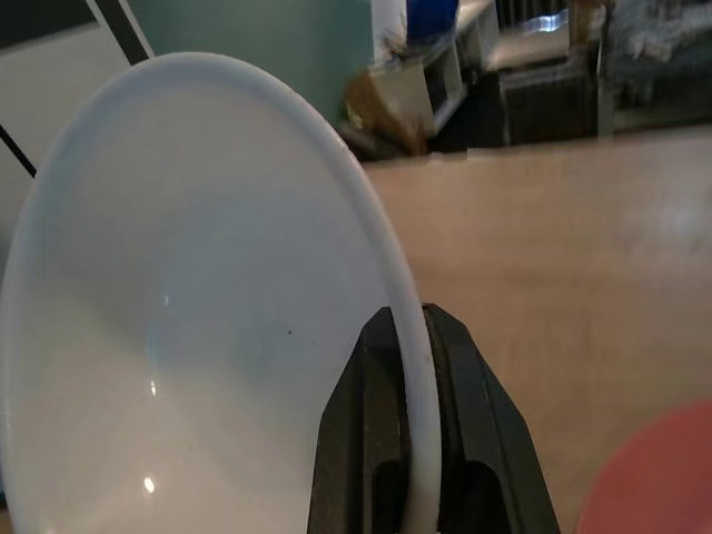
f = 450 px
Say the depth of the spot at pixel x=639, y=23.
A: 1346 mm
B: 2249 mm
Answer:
A: 1346 mm
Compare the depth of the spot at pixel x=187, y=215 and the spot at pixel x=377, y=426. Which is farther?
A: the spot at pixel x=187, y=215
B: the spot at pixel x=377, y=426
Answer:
A: the spot at pixel x=187, y=215
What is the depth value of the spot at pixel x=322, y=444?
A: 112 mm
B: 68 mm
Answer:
B: 68 mm
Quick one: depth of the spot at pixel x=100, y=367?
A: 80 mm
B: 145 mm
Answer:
B: 145 mm
